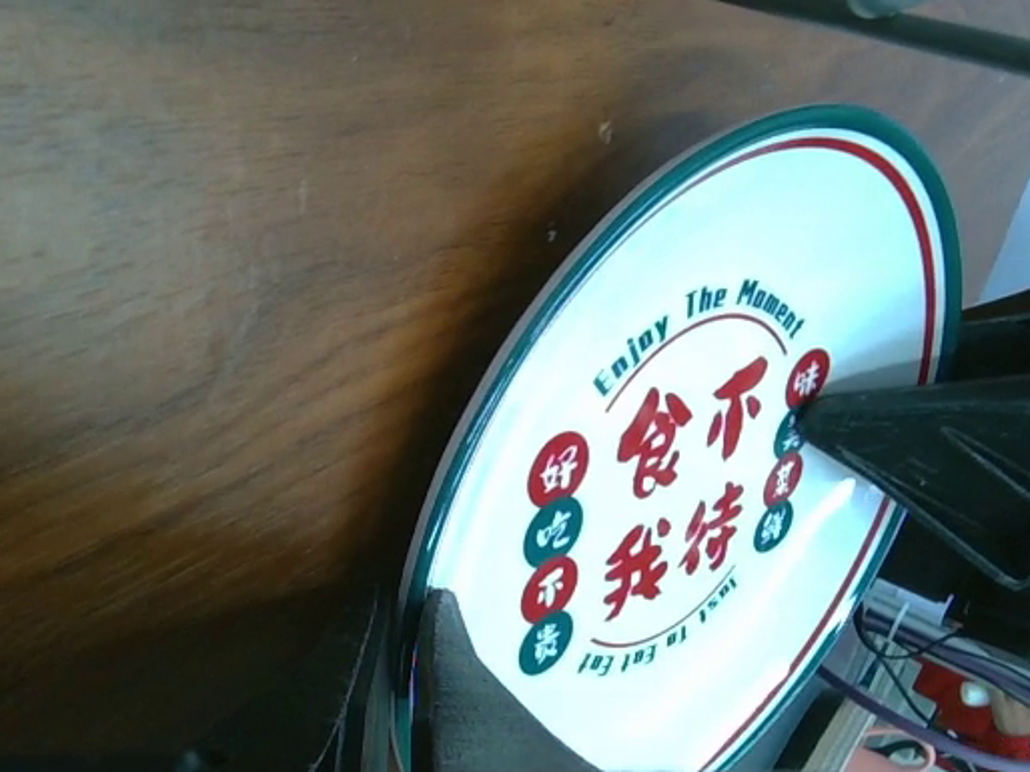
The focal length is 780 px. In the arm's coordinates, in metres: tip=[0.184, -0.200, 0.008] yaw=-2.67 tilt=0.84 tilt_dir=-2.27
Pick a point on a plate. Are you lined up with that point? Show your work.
Plate: at (646, 546)
Where the gripper would land, going straight down: (382, 585)
Offset right in the picture ≈ 0.077 m
Offset up in the picture ≈ -0.023 m (measured parallel to the ground, though from here the point appears above the landing spot)
Picture right, in the arm's axes = (cos(yaw), sin(yaw)) = (cos(-2.67), sin(-2.67)) = (-0.891, -0.454)
Picture up, in the arm's axes = (-sin(yaw), cos(yaw)) = (0.454, -0.891)
Move = offset right × picture right + offset up × picture up = 0.077 × (-0.891, -0.454) + (-0.023) × (0.454, -0.891) = (-0.079, -0.014) m
Goal = tip + move = (0.184, -0.200) + (-0.079, -0.014) = (0.105, -0.214) m
Distance to move = √((-0.079)² + (-0.014)²) = 0.080 m
Lined up (within 0.02 m)? 0.080 ≥ 0.02, so no
